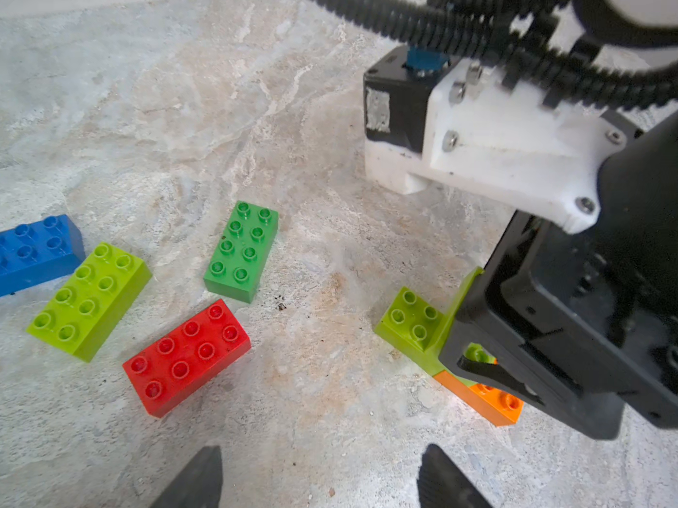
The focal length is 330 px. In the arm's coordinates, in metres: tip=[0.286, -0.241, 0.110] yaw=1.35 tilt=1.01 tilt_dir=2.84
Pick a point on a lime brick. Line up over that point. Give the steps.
Lime brick: pixel (76, 321)
Going straight down, the gripper lands at: (300, 465)
Error right in the picture ≈ -0.129 m
Error up in the picture ≈ 0.066 m
Picture right, in the arm's axes = (cos(yaw), sin(yaw)) = (cos(1.35), sin(1.35)) = (0.219, 0.976)
Picture up, in the arm's axes = (-sin(yaw), cos(yaw)) = (-0.976, 0.219)
Move = error right · picture right + error up · picture up = -0.129 · (0.219, 0.976) + 0.066 · (-0.976, 0.219) = (-0.093, -0.111) m
Target = tip + move = (0.286, -0.241) + (-0.093, -0.111) = (0.193, -0.352) m
Length of the move = √((-0.093)² + (-0.111)²) = 0.145 m
Already lined up (within 0.02 m)? 0.145 ≥ 0.02, so no
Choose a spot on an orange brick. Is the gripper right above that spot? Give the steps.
Orange brick: pixel (494, 404)
Going straight down, the gripper lands at: (300, 465)
Error right in the picture ≈ 0.110 m
Error up in the picture ≈ 0.029 m
Picture right, in the arm's axes = (cos(yaw), sin(yaw)) = (cos(1.35), sin(1.35)) = (0.219, 0.976)
Picture up, in the arm's axes = (-sin(yaw), cos(yaw)) = (-0.976, 0.219)
Move = error right · picture right + error up · picture up = 0.110 · (0.219, 0.976) + 0.029 · (-0.976, 0.219) = (-0.004, 0.114) m
Target = tip + move = (0.286, -0.241) + (-0.004, 0.114) = (0.282, -0.127) m
Length of the move = √((-0.004)² + 0.114²) = 0.114 m
Lined up (within 0.02 m)? 0.114 ≥ 0.02, so no
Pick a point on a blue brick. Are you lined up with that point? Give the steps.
Blue brick: pixel (5, 262)
Going straight down, the gripper lands at: (300, 465)
Error right in the picture ≈ -0.180 m
Error up in the picture ≈ 0.099 m
Picture right, in the arm's axes = (cos(yaw), sin(yaw)) = (cos(1.35), sin(1.35)) = (0.219, 0.976)
Picture up, in the arm's axes = (-sin(yaw), cos(yaw)) = (-0.976, 0.219)
Move = error right · picture right + error up · picture up = -0.180 · (0.219, 0.976) + 0.099 · (-0.976, 0.219) = (-0.136, -0.154) m
Target = tip + move = (0.286, -0.241) + (-0.136, -0.154) = (0.150, -0.395) m
Length of the move = √((-0.136)² + (-0.154)²) = 0.205 m
Lined up (within 0.02 m)? 0.205 ≥ 0.02, so no
